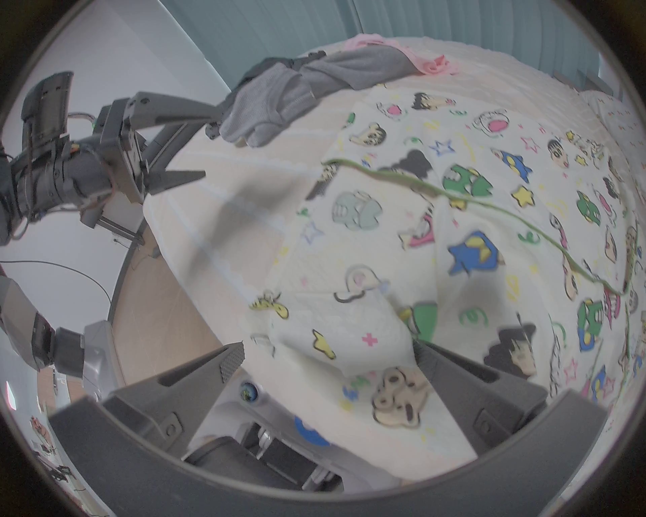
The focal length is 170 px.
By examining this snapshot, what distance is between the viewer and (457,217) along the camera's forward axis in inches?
4.54

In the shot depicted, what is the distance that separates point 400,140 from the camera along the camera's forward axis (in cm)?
16.1

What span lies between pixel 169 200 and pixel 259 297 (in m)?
0.43

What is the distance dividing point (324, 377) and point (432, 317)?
0.283 feet

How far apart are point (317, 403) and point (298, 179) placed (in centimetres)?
23.0

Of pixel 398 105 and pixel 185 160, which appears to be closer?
pixel 398 105

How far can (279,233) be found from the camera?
17.7cm

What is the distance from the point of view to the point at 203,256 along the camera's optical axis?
0.21 meters

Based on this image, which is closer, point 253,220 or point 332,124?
point 253,220

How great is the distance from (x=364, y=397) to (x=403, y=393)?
27 mm

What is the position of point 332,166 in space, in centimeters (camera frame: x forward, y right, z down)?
(18.6, 1.1, -10.6)

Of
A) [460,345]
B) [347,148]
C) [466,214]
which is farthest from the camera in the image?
[347,148]

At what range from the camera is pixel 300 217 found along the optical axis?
0.17 metres

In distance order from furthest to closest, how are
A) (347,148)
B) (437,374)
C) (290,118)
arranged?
(290,118), (347,148), (437,374)

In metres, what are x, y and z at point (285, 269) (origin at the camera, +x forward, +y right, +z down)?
(0.157, -0.034, 0.010)

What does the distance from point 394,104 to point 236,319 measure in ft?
1.13

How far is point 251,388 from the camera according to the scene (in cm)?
28.2

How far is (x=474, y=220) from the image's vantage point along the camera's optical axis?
4.29 inches

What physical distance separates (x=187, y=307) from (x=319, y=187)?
1.05 metres

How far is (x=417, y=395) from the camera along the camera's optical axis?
3.53 inches

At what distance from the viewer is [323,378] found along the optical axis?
0.11 metres

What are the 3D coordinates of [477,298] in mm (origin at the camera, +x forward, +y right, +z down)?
(94, 107, 28)

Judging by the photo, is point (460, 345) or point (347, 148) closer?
point (460, 345)
